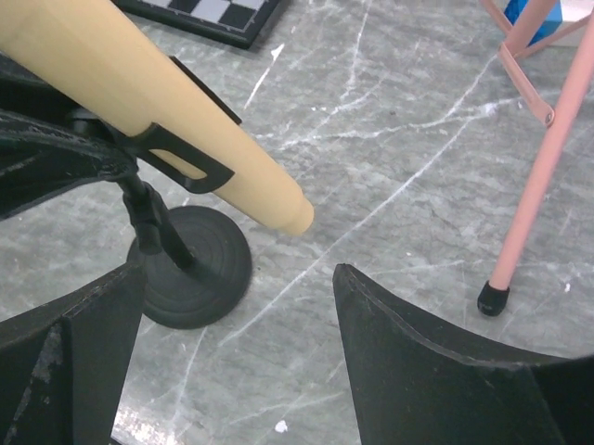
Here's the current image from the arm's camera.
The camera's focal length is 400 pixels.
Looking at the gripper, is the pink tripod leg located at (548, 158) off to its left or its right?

Right, I think.

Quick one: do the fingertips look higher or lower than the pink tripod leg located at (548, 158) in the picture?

In the picture, the fingertips appear lower than the pink tripod leg located at (548, 158).

